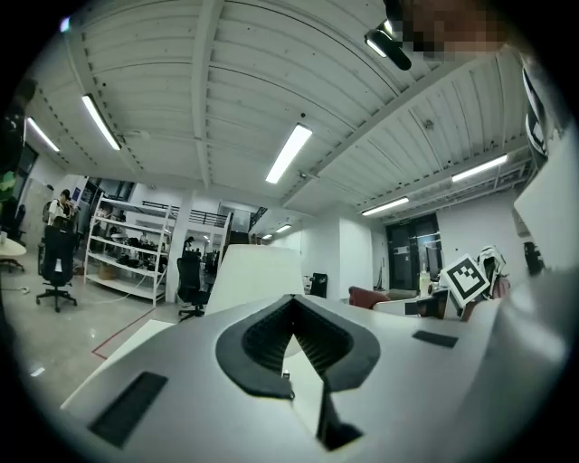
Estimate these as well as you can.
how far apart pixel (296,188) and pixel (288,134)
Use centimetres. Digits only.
140

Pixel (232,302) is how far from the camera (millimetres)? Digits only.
190

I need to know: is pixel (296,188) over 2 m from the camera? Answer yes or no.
Yes.

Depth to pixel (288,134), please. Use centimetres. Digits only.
178

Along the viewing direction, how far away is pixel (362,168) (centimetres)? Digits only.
230

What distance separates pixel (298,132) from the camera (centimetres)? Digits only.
132

